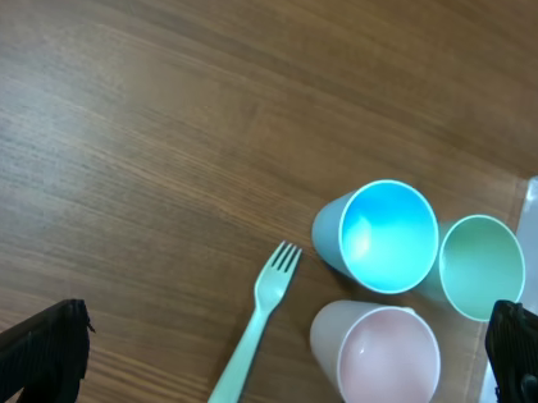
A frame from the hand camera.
1. Suppose the blue cup at [375, 225] gets packed so it sits right over the green cup at [475, 276]. In the photo, does the blue cup at [375, 225] move left or right?
right
2. Rotating the picture 90 degrees counterclockwise, which would sit farther right, the pink cup at [375, 352] or the blue cup at [375, 225]?
the pink cup
3. Is there more horizontal room between the green cup at [475, 276] and the left edge of the photo than between it and the right edge?
yes
